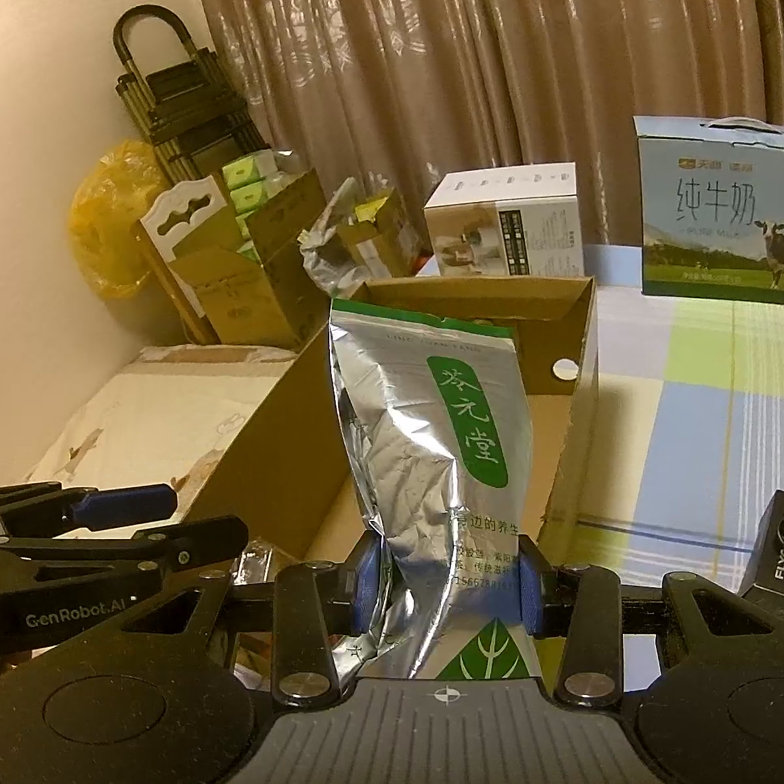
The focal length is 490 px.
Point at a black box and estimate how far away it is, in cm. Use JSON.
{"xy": [777, 584], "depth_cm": 24.3}
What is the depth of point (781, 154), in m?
0.35
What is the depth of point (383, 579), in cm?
12.0
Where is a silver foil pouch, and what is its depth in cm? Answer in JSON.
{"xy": [431, 399], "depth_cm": 13.7}
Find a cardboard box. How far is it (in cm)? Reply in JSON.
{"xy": [748, 206], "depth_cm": 41.3}
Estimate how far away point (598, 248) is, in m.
0.64
